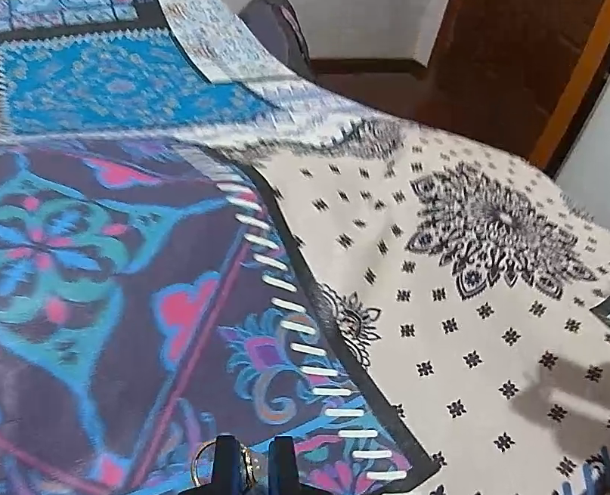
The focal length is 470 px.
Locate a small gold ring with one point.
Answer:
(249, 462)

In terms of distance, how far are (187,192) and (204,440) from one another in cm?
11.1

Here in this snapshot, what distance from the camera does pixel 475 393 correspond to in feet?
0.546

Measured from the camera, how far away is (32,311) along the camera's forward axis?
14.3cm

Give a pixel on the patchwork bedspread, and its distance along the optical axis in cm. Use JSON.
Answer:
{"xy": [445, 317], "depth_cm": 19.3}

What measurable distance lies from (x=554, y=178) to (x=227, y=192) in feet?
3.763

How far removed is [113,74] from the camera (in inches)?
17.73

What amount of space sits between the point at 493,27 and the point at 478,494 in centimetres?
197.7

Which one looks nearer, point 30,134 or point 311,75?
point 30,134

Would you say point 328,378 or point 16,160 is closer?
point 328,378

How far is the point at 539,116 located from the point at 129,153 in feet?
5.779

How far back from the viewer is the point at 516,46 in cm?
160.4

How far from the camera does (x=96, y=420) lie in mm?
135

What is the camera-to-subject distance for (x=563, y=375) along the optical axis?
0.512ft

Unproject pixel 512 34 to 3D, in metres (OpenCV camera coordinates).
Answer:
(0.836, -0.886, 1.599)

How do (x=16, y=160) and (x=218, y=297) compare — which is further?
(x=16, y=160)

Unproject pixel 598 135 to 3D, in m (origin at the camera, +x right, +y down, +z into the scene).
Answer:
(0.711, -0.304, 0.949)

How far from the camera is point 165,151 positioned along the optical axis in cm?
24.3

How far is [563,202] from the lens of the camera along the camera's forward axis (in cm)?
28.0
